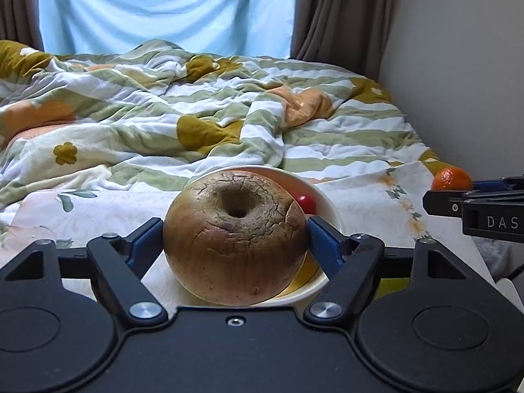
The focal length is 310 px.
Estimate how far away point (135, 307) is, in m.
0.06
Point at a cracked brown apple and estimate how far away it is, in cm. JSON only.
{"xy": [234, 231], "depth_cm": 11.5}
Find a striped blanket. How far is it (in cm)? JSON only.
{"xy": [152, 116], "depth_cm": 80.4}
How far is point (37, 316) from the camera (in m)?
0.05
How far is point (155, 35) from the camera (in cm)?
139.8
